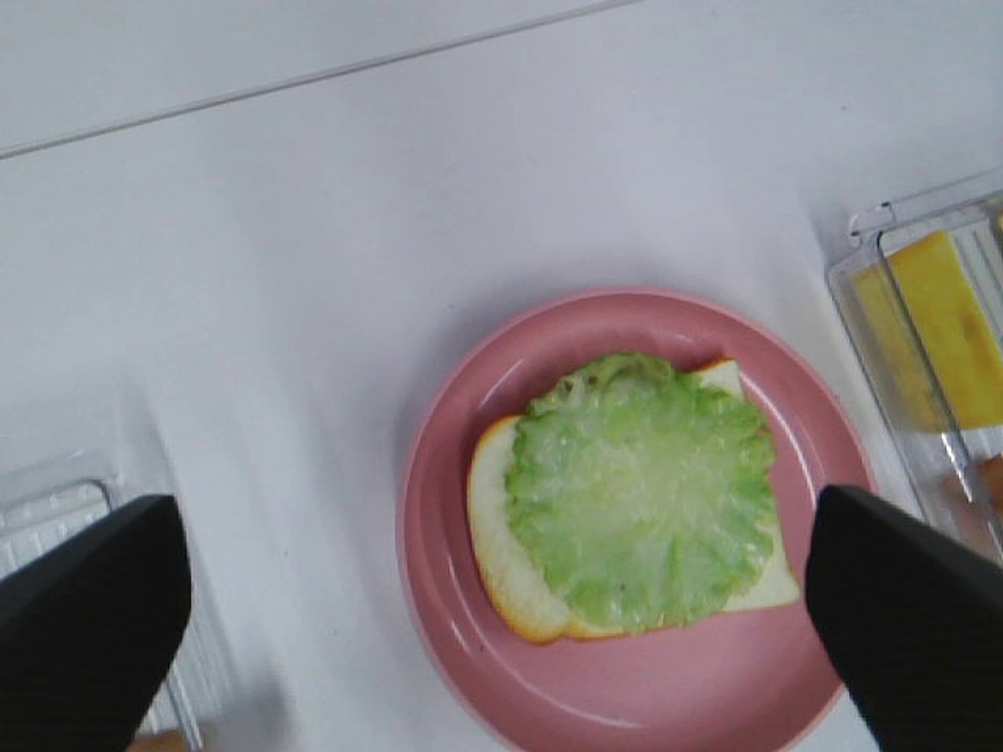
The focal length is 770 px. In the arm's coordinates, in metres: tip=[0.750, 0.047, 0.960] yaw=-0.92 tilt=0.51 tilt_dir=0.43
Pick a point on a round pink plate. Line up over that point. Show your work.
Round pink plate: at (743, 682)
Where the gripper would land: (425, 479)
Error right in the picture ≈ 0.141 m
Error up in the picture ≈ -0.086 m
Picture right, in the arm's axes = (cos(yaw), sin(yaw)) = (cos(-0.92), sin(-0.92)) = (0.606, -0.796)
Picture up, in the arm's axes = (-sin(yaw), cos(yaw)) = (0.796, 0.606)
Move = error right · picture right + error up · picture up = 0.141 · (0.606, -0.796) + (-0.086) · (0.796, 0.606) = (0.017, -0.164) m
New position = tip + move = (0.750, 0.047) + (0.017, -0.164) = (0.767, -0.117) m
Distance to move = √(0.017² + (-0.164)²) = 0.165 m
Already lined up (within 0.02 m)? 0.165 ≥ 0.02, so no
